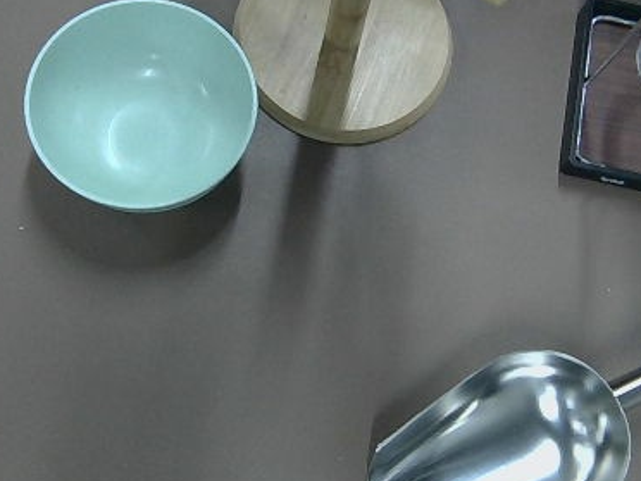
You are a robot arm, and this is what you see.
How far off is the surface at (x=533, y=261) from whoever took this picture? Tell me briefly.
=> Seen from the camera, the surface at (x=533, y=261) lies at a depth of 20.4 in.
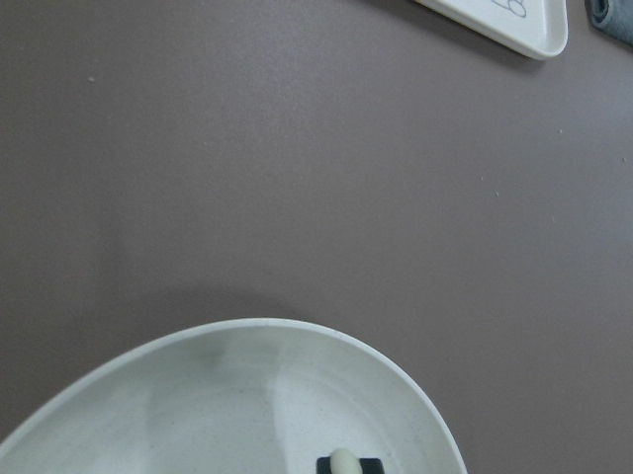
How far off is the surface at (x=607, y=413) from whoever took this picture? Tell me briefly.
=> Seen from the camera, the surface at (x=607, y=413) lies at a depth of 11.6 in.
